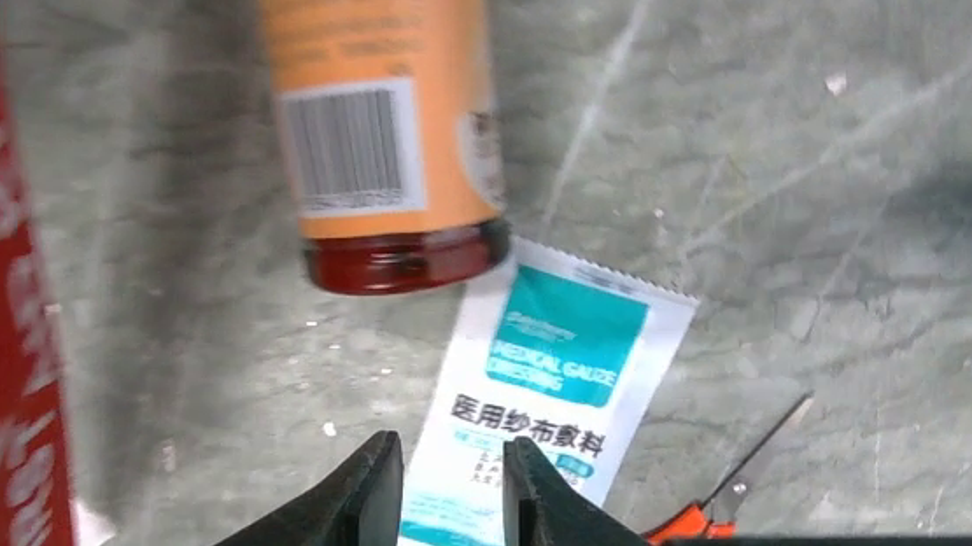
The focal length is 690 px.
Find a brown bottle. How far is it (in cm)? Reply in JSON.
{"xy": [373, 34], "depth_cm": 11.5}
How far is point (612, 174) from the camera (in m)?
0.165
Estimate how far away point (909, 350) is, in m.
0.183
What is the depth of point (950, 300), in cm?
17.7
